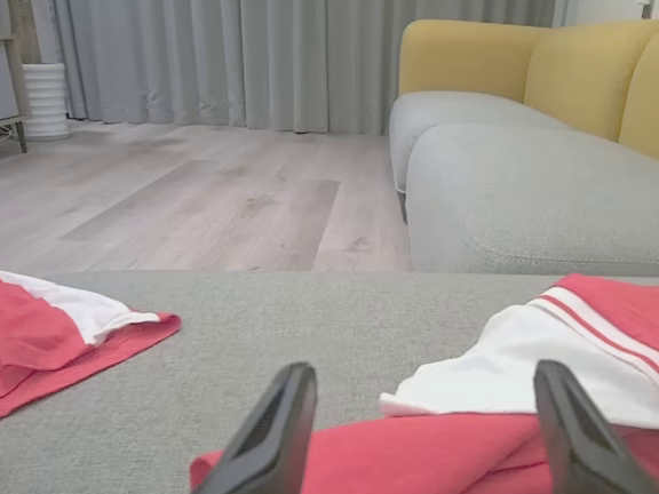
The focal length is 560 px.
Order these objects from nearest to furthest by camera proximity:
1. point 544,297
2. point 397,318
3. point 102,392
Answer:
point 544,297 < point 102,392 < point 397,318

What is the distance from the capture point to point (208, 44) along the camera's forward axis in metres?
3.753

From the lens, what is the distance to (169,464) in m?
0.246

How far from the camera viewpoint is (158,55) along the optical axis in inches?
149.31

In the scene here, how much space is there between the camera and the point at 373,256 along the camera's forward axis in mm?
1614

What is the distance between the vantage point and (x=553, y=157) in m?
1.084

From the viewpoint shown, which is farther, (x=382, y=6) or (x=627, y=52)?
(x=382, y=6)

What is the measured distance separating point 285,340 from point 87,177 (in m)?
2.334

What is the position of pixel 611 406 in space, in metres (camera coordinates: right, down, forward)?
(0.113, 0.063, 0.204)

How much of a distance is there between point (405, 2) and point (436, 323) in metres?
3.585

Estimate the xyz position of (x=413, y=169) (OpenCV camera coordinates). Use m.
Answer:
(0.224, -0.201, 1.505)

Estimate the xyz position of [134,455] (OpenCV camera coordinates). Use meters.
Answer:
(-0.087, 0.094, 0.255)

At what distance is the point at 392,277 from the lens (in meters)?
0.466

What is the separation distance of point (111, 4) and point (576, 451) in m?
4.119

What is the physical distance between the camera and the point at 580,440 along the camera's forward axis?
0.248 ft

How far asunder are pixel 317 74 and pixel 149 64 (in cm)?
101.7

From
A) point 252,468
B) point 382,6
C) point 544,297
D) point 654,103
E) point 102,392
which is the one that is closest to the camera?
point 252,468

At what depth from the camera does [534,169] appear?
955mm

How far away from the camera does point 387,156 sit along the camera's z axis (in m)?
3.059

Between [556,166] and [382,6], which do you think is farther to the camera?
[382,6]

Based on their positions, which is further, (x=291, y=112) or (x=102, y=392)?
(x=291, y=112)

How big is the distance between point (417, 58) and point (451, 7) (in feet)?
3.187

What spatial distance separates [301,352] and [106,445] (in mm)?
113
